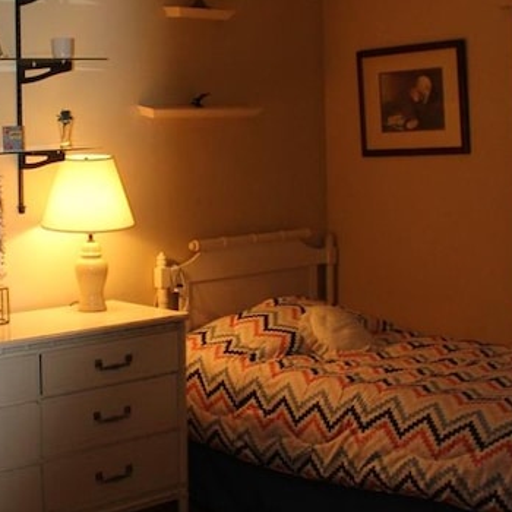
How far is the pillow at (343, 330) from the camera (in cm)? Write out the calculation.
Edge pixels: (303, 330), (370, 330)
True size ≈ 25.9 cm
Size in pixels = 370 - 303 = 67 px
Focal length ≈ 1120 px
Depth = focal length * true size / size in pixels = 1120 * 25.9 / 67 = 433.0 cm
